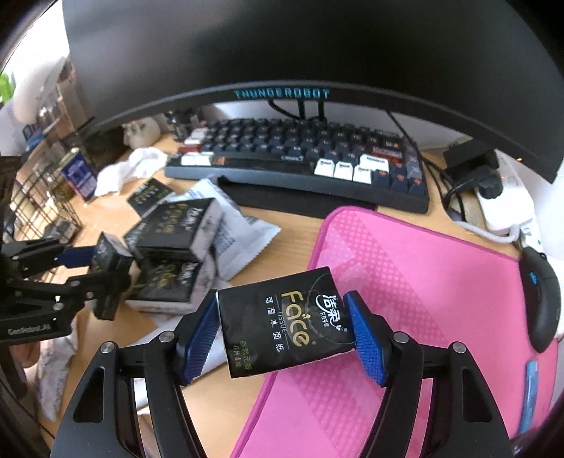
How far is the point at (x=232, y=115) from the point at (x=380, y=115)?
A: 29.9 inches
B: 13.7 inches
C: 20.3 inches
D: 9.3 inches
D: 9.3 inches
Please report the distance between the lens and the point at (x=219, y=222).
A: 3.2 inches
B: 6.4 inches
B: 6.4 inches
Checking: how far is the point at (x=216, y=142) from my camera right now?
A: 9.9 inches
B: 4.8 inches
A: 9.9 inches
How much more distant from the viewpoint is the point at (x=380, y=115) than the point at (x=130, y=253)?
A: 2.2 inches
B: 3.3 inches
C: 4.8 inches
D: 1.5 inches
B: 3.3 inches
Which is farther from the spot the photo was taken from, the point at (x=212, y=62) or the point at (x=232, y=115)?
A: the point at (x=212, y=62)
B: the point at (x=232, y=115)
B: the point at (x=232, y=115)
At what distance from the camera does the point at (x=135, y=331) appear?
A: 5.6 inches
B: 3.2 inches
A: 5.6 inches
